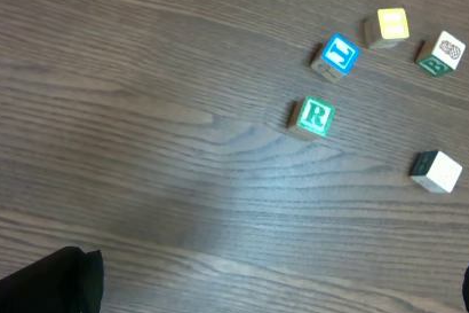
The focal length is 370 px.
**Question:** Suppose the image is rotated so its right edge becomes the top edge. Would the green-edged cube near x=314, y=112 be below or above the yellow cube near x=387, y=24?
**Answer:** below

**Question:** If the camera photo were rotated 180 degrees, which side of the green-edged cube near x=314, y=112 would the yellow cube near x=387, y=24 appear on: right or left?
**Answer:** left

**Question:** Which half, bottom or top, does the blue-lettered cube near x=333, y=62 occupy after the frame is given a three-quarter turn clockwise?
**Answer:** top

